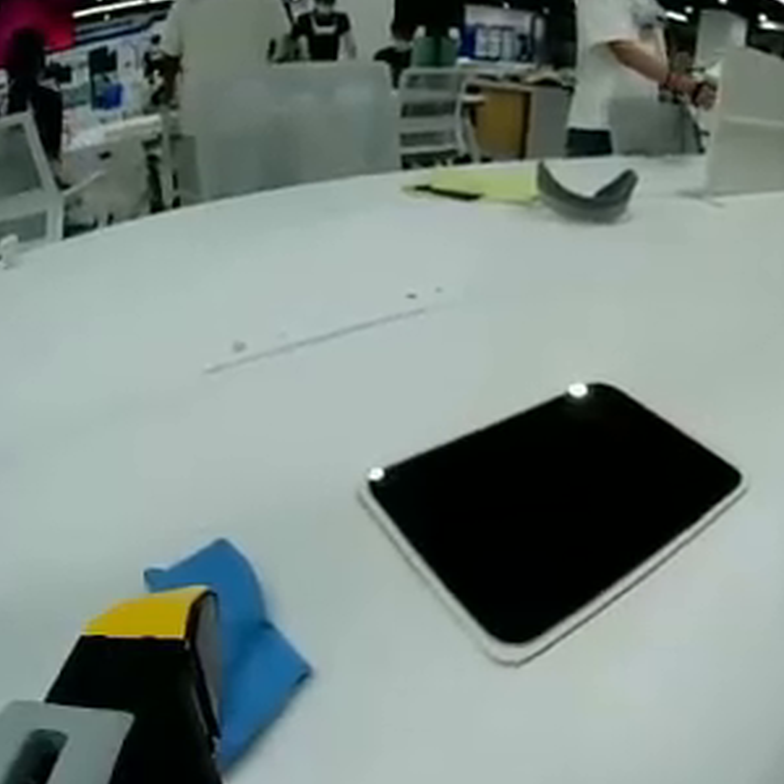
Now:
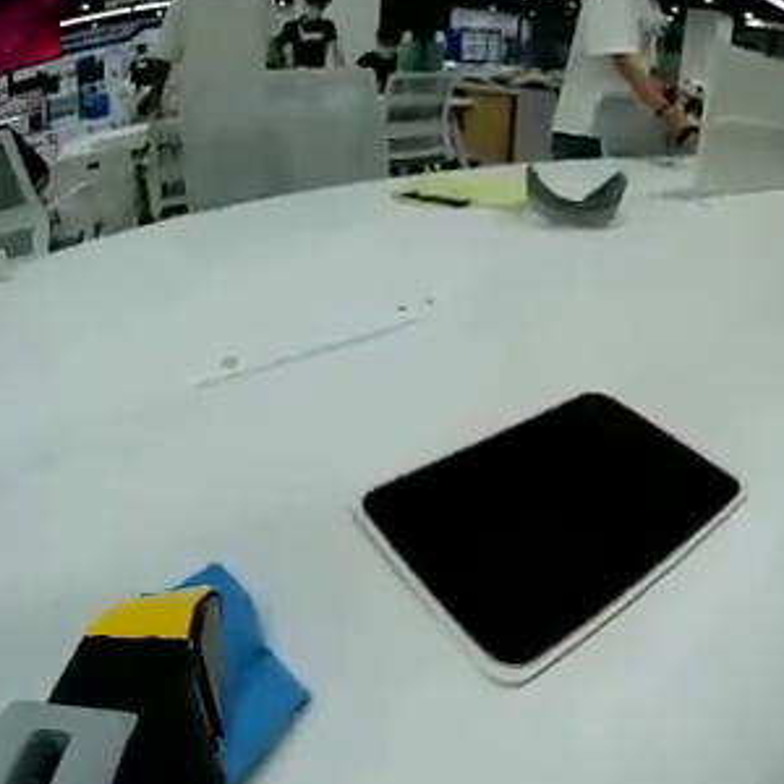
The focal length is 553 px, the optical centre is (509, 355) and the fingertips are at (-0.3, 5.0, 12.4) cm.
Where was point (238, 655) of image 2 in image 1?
[239, 633]
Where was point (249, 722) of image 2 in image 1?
[251, 694]
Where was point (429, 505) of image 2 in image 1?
[437, 489]
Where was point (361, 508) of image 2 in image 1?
[368, 490]
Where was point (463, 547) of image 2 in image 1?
[468, 530]
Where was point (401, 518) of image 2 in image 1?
[407, 501]
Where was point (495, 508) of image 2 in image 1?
[500, 492]
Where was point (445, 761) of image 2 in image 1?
[445, 740]
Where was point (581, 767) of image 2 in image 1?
[579, 750]
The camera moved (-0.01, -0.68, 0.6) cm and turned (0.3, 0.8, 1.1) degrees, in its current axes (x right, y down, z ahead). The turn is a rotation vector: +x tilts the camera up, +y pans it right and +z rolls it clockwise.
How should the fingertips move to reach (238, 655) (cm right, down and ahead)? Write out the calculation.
Match in image 1: (239, 633)
Lens distortion: too large to triangulate
Depth ~ 22.3 cm
Right of the camera ~ -13.6 cm
Down from the camera ~ 15.1 cm
Offset = (right, down, depth) - fingertips = (-13.6, 15.1, 22.3) - (-0.3, 5.0, 12.4) = (-13.3, 10.1, 9.9) cm
Between the fingers? no
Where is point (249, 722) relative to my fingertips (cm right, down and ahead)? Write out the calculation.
Match in image 1: (251, 694)
Lens distortion: too large to triangulate
Depth ~ 19.5 cm
Right of the camera ~ -12.2 cm
Down from the camera ~ 17.2 cm
Offset = (right, down, depth) - fingertips = (-12.2, 17.2, 19.5) - (-0.3, 5.0, 12.4) = (-11.9, 12.2, 7.1) cm
Between the fingers? no
